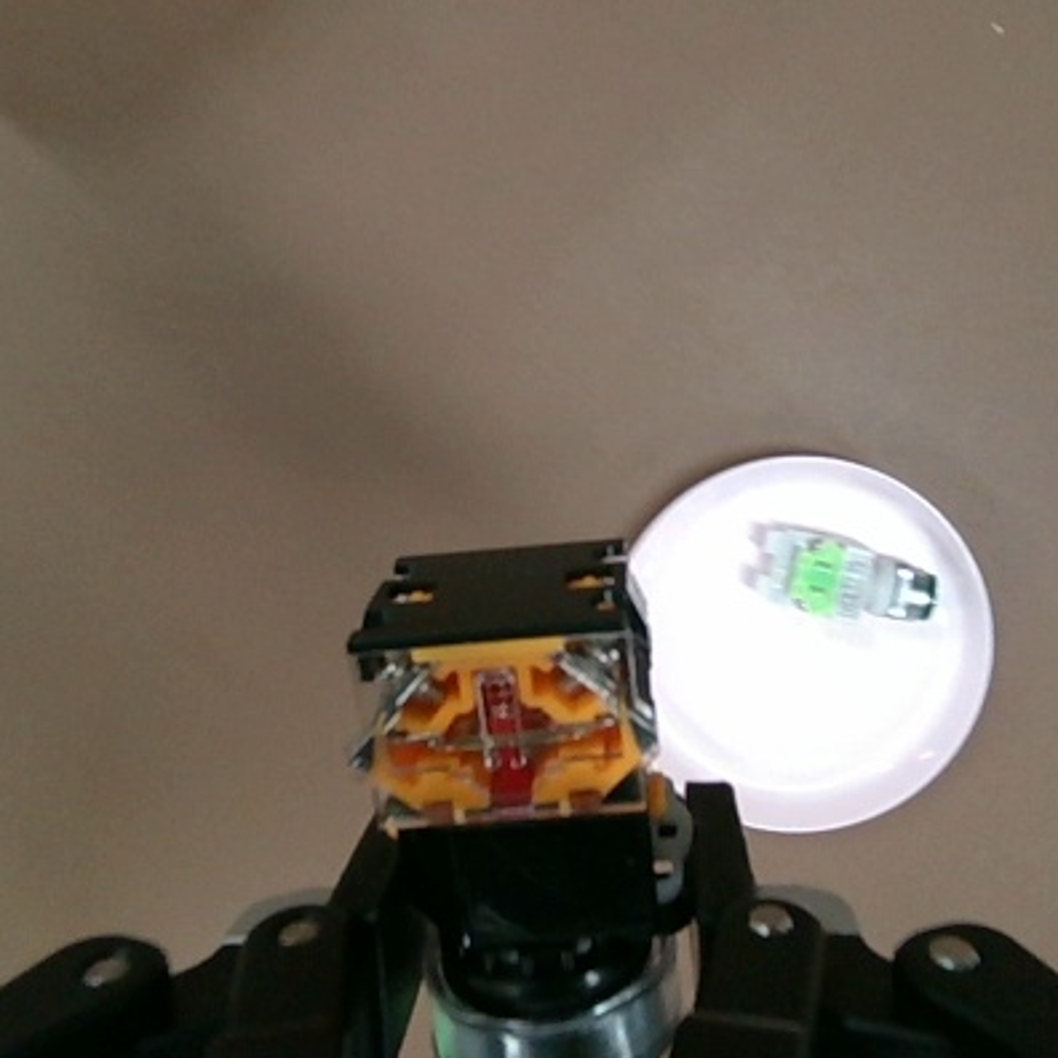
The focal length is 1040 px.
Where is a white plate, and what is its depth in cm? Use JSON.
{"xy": [829, 717], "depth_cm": 50.9}
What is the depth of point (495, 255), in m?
0.49
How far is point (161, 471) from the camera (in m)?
0.50
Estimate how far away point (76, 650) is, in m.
0.51
